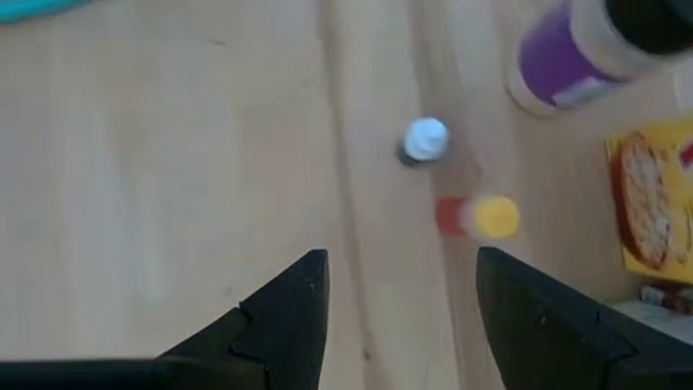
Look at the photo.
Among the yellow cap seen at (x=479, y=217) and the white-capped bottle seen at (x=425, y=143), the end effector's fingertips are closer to the yellow cap.
